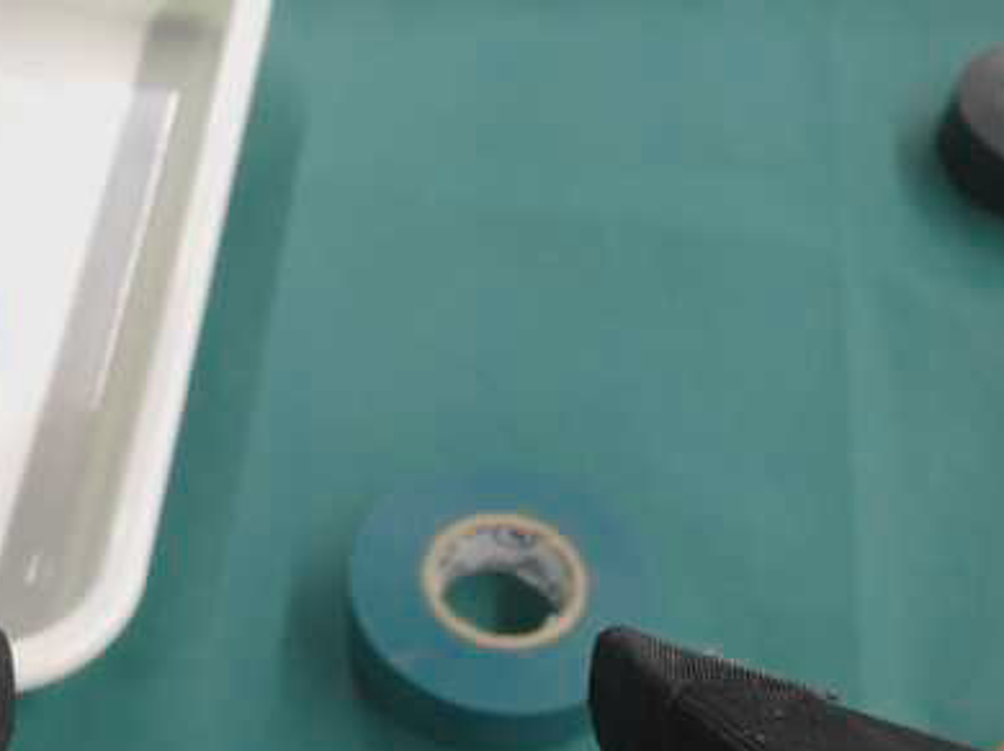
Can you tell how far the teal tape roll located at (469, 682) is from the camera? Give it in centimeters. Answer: 36.2
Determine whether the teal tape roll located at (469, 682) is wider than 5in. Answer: no
